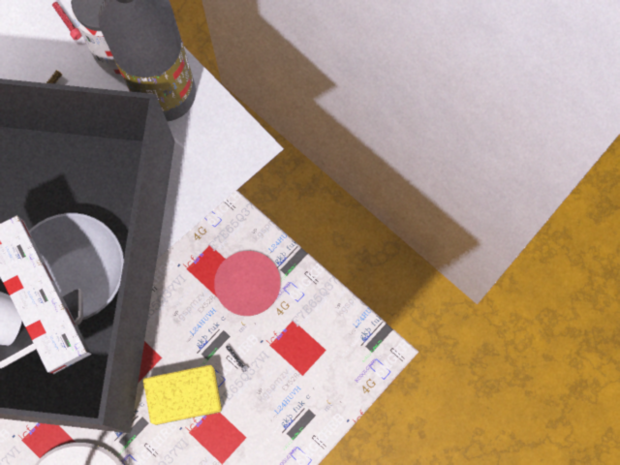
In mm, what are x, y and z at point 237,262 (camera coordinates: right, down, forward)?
(-97, 40, 1352)

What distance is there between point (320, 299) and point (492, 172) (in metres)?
0.393

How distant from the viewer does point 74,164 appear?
138.8cm

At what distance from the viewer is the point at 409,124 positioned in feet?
5.470

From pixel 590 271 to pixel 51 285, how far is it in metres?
1.411

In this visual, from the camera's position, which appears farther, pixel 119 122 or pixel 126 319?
pixel 119 122

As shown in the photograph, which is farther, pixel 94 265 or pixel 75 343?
pixel 94 265

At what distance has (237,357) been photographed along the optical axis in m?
1.317

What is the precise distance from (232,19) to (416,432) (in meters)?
0.949

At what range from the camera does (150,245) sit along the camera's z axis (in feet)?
4.274

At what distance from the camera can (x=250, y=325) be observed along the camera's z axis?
1.334 meters

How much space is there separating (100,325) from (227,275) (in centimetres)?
17.9

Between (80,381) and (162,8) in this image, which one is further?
(80,381)

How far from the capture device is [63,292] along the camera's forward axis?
1.340 metres

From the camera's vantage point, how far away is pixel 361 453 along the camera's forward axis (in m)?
2.164

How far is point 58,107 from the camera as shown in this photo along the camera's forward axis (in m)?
1.298

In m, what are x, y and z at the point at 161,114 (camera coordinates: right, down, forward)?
(-0.189, -0.149, 1.282)
